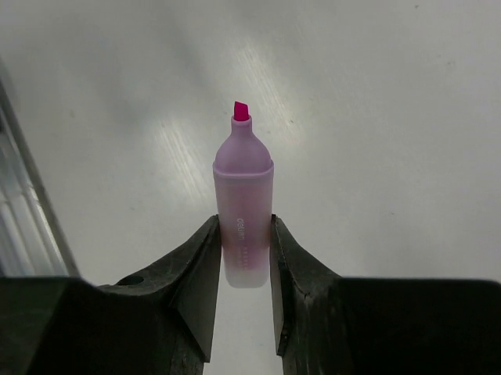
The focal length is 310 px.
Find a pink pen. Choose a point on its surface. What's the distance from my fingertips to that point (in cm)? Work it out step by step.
Where the fingertips would meet: at (245, 224), depth ~ 14.9 cm
Pink pen: at (243, 166), depth ~ 11.4 cm
Forward = object depth - fingertip depth = 11.4 - 14.9 = -3.5 cm
Right of the fingertips ~ 0.0 cm
Down from the fingertips ~ -2.6 cm
Total distance = sqrt(forward**2 + right**2 + down**2) = sqrt((-3.5)**2 + 0.0**2 + (-2.6)**2) = 4.4 cm
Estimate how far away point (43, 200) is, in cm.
43.5
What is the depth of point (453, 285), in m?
0.034
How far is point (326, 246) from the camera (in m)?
0.380
